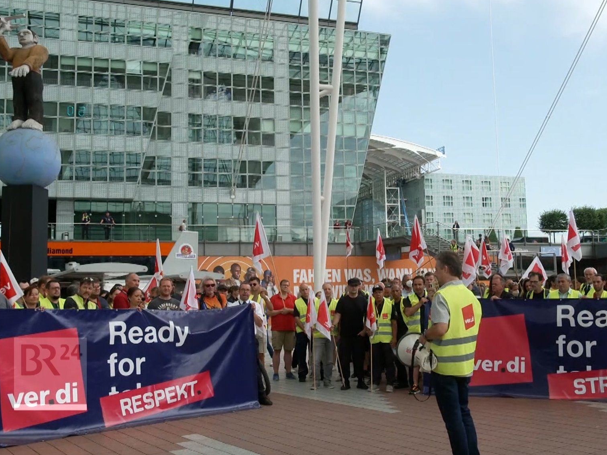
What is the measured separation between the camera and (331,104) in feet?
50.7

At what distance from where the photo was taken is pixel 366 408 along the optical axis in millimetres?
10239

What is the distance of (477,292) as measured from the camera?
13746 mm

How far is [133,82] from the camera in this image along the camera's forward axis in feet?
141

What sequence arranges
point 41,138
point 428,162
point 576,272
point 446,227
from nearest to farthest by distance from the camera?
point 41,138 < point 446,227 < point 576,272 < point 428,162

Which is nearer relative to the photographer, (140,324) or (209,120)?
(140,324)

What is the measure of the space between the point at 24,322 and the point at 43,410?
1.05 meters

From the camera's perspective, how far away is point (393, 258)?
4112 cm

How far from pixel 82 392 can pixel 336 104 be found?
28.9 feet

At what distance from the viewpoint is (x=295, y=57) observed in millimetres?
45467

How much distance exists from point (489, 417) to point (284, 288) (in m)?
5.90

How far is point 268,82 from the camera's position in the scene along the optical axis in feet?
148

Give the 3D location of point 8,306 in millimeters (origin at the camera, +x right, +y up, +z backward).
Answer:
(-3843, -1025, -9408)

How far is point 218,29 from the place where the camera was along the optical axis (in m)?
44.4

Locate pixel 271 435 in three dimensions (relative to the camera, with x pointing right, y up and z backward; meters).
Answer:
(-0.38, -2.45, -8.33)

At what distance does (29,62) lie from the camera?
1671cm

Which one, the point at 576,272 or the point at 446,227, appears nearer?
the point at 446,227

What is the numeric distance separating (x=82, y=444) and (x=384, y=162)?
178ft

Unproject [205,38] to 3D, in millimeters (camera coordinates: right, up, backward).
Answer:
(-6058, 11771, -44285)

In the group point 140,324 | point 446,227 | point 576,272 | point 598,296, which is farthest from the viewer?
point 576,272

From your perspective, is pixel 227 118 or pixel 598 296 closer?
pixel 598 296

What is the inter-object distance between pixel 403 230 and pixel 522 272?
275 inches

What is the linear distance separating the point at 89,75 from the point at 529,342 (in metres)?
37.3
